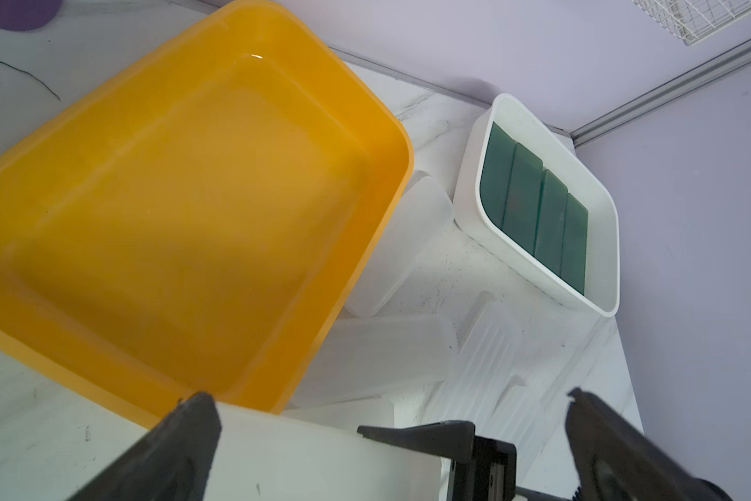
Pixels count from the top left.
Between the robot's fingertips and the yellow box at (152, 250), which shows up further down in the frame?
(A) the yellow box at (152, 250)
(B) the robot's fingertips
B
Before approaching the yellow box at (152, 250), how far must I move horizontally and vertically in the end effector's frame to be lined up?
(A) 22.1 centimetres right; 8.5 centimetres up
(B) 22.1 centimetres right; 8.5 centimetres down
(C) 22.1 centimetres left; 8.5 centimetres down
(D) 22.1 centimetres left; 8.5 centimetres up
C
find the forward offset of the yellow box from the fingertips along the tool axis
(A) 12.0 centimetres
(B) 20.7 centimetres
B
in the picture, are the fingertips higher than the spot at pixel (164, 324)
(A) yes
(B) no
B
